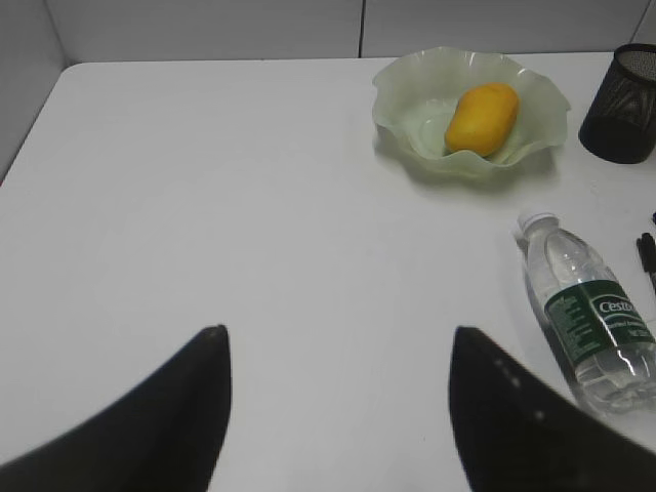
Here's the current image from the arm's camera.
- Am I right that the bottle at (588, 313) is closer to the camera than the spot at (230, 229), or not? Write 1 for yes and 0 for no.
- 1
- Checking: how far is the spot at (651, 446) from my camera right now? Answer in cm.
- ~35.0 cm.
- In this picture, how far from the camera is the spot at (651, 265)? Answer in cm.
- ~45.3 cm.
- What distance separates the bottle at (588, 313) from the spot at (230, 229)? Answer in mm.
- ~306 mm.
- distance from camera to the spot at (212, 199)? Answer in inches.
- ~19.8 in.
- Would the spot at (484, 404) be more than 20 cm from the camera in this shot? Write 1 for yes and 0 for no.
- 0
